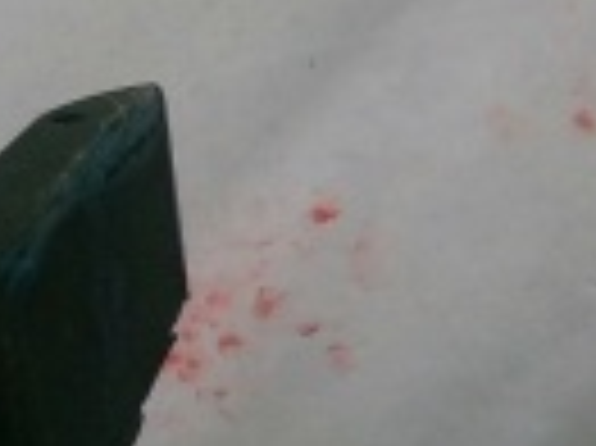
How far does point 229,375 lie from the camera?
15.7 cm

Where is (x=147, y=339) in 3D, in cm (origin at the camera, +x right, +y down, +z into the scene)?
(-1.5, 1.2, 10.5)

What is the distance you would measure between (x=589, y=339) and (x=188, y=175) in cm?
7.9

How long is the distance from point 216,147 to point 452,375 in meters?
0.065

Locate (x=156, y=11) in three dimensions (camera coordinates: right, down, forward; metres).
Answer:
(-0.028, -0.043, 0.208)

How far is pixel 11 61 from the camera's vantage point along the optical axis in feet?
0.706

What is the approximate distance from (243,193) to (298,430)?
46mm

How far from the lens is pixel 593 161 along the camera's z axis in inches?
6.07

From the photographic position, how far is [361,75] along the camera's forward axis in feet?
0.593

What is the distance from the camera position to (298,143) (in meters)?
0.177

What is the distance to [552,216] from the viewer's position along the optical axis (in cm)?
15.2

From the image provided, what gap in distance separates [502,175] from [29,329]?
9.7 centimetres

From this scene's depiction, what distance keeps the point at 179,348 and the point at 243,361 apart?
0.012 m

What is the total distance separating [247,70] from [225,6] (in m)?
0.019

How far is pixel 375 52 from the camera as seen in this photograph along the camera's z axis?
18.2 cm

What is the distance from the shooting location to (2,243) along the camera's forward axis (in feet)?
0.267

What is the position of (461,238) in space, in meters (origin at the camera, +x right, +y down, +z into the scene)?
(0.026, 0.003, 0.156)

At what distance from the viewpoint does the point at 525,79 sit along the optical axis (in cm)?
16.7
